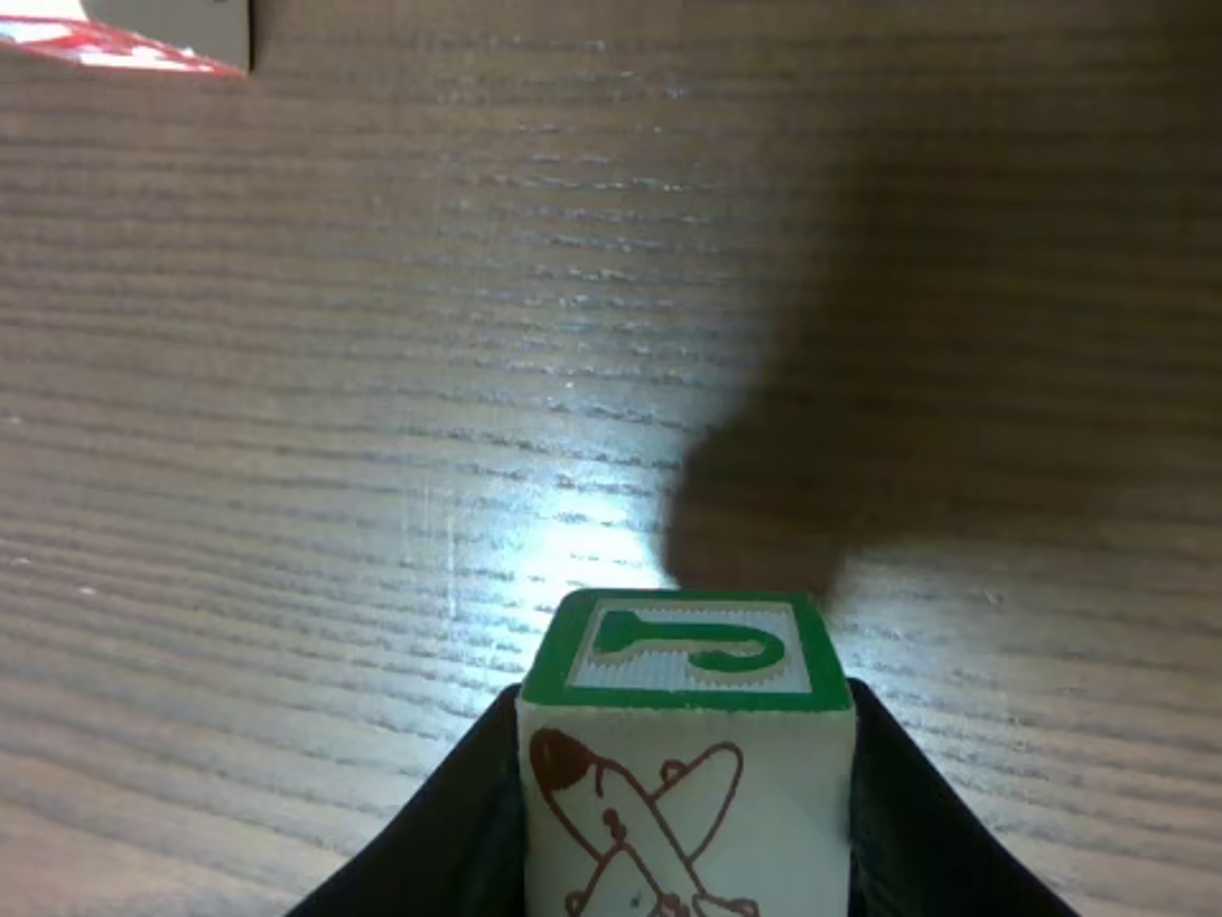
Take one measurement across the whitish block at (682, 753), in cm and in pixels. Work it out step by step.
Actual size ≈ 3.0 cm
Endpoints: (520, 753), (851, 753)
Apparent size = 851 - 520 = 331 px
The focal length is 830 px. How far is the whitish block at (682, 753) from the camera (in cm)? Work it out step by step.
Distance = focal length · actual size / apparent size = 830 · 3.0 / 331 = 7.5 cm
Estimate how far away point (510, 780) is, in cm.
7.4
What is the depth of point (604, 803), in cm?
7.6
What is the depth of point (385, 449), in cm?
12.6
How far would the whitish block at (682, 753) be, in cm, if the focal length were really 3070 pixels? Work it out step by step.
Distance = focal length · actual size / apparent size = 3070 · 3.0 / 331 = 27.8 cm
